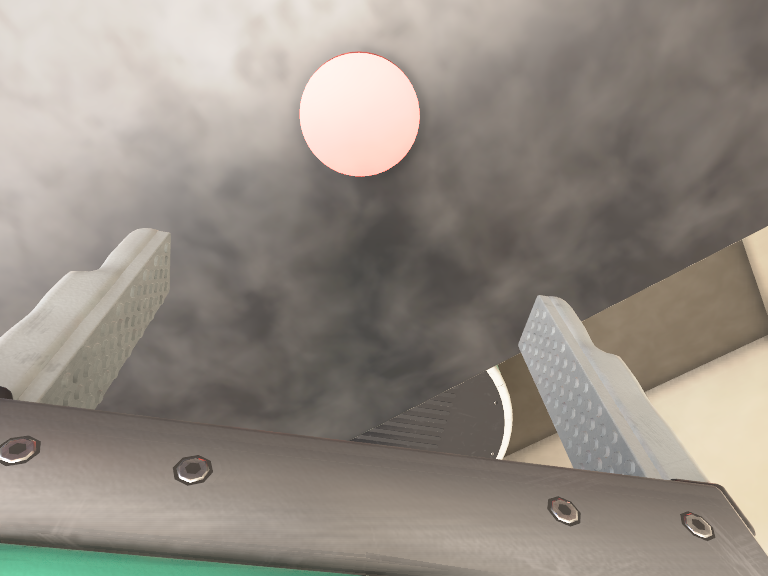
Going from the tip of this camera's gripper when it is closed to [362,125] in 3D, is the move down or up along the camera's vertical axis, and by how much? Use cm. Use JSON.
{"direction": "up", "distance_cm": 8.6}

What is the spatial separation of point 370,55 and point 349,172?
0.196 ft

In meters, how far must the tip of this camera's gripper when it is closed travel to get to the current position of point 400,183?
0.151

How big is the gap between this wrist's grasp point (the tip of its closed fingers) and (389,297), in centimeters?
17.4

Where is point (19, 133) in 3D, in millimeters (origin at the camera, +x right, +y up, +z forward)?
(-192, 81, 281)

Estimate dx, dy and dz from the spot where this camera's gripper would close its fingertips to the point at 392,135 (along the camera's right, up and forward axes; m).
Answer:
(0.013, 0.081, 0.116)

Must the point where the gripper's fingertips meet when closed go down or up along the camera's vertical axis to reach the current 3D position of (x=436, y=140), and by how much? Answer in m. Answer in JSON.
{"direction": "up", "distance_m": 0.082}

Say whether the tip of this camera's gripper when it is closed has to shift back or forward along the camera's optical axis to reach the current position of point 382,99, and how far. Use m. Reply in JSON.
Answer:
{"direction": "forward", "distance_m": 0.107}

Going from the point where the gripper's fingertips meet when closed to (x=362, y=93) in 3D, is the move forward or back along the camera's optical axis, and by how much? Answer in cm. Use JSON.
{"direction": "forward", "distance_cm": 10.5}

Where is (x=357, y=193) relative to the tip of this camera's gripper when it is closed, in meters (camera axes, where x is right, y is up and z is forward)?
(-0.007, 0.055, 0.139)

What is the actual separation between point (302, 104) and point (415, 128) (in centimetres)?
5.9

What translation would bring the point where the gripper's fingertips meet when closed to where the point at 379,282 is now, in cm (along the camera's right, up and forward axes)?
(0.6, 0.5, 16.8)

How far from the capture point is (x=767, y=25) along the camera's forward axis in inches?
10.58

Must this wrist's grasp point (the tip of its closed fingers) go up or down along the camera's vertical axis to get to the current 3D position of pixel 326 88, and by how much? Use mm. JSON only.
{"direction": "up", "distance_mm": 101}

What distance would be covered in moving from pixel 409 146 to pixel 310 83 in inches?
2.35

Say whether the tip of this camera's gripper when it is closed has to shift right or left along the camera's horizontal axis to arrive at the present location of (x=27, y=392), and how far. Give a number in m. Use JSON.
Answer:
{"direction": "left", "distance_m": 0.052}

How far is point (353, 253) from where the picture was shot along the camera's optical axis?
32.2cm

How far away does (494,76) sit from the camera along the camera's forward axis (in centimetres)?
27.6

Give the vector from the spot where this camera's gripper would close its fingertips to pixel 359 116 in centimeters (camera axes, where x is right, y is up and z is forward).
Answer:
(-0.4, 9.0, 11.1)

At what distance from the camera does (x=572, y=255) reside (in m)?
0.328
